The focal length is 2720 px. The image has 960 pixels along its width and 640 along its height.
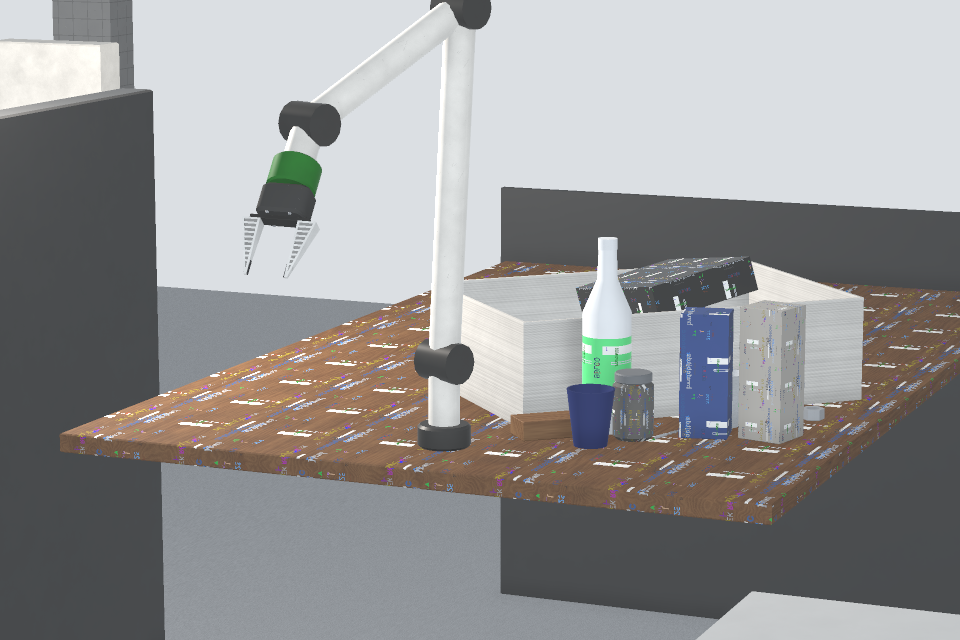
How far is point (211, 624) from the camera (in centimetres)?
576.6

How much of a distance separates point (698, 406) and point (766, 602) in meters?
0.952

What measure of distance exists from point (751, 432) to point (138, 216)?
1.696 meters

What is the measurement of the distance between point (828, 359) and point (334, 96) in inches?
39.15

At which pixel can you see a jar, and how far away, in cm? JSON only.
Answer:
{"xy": [633, 405], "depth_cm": 414.1}

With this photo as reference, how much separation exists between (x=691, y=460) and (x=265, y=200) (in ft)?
2.447

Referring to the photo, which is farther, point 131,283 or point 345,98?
point 131,283

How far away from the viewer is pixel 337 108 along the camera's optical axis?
3939mm

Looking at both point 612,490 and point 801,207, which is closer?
point 612,490

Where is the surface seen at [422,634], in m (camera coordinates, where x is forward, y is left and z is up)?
(5.694, 0.120, -0.658)

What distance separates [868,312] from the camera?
5.245 m

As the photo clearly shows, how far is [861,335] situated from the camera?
174.78 inches

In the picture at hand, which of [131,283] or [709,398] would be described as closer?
[709,398]

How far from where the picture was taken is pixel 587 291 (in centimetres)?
457.9

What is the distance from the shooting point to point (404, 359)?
4.792 metres

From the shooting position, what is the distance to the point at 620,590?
5.880 meters

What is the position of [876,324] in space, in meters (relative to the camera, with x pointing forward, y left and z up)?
(5.121, -0.746, -0.008)

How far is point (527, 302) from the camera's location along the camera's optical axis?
464.3cm
